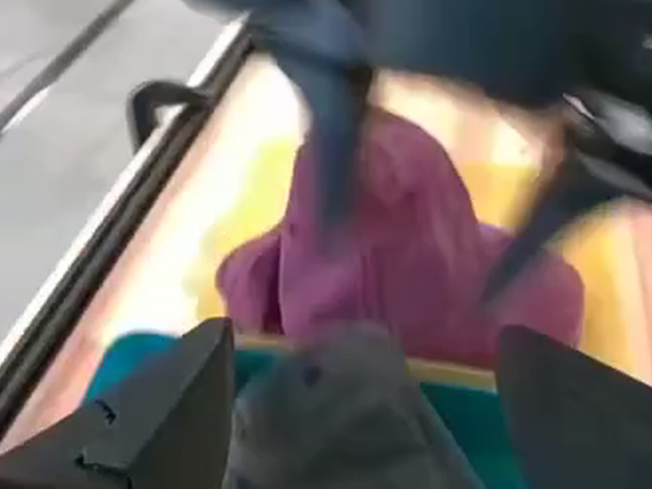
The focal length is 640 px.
camera depth of the maroon hat at (391, 242) (inches) ... 13.9
farther from lens, pixel (22, 86) or pixel (621, 232) ... pixel (22, 86)
line length pixel (621, 232) to the maroon hat at (391, 242) (inches) ... 10.1
depth of pixel (22, 218) (inches) ... 71.3
viewer distance to pixel (14, 24) (inches) ... 96.0
Distance (pixel (22, 218), pixel (645, 293)) (inches) ... 68.4
pixel (645, 293) distance to camera (inches) ... 18.6
